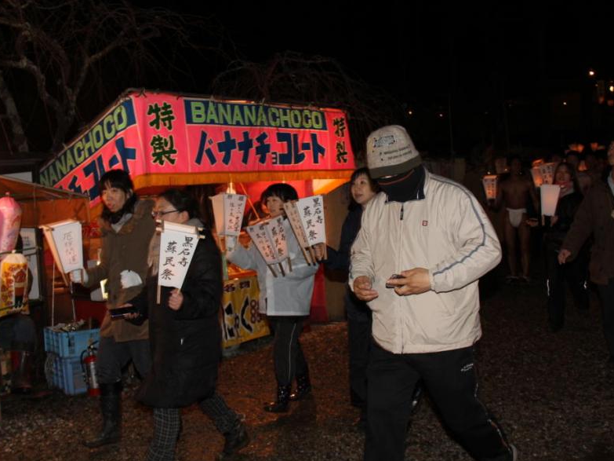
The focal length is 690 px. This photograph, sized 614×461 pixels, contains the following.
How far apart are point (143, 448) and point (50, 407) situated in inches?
68.9

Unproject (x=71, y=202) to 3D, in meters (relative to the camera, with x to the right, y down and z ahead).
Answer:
(-2.44, -0.29, 7.15)

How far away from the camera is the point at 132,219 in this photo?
5.39 meters

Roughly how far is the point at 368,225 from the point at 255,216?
570 centimetres

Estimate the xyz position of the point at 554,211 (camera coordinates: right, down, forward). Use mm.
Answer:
(3031, -229, 8562)

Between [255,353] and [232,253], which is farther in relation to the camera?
[255,353]

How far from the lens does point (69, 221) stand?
18.8 feet

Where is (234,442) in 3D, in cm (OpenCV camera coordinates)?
(-53, 156, 507)

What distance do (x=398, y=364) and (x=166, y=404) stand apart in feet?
5.15

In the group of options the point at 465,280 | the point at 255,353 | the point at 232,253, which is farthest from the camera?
the point at 255,353

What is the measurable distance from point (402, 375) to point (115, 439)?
9.47 ft

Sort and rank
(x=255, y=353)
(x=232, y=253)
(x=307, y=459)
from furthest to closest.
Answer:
(x=255, y=353) → (x=232, y=253) → (x=307, y=459)

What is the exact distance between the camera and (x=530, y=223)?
973cm

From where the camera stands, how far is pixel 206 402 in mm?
4856

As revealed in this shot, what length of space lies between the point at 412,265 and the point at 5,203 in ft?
13.2

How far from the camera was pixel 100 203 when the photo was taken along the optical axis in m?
7.21

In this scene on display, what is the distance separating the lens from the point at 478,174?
1631cm

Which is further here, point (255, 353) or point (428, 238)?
point (255, 353)

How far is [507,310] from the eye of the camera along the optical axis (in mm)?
10162

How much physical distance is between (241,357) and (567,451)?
4199mm

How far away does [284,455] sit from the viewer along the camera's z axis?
5.19 meters

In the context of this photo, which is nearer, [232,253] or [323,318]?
[232,253]

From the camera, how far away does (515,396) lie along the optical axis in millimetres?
6319
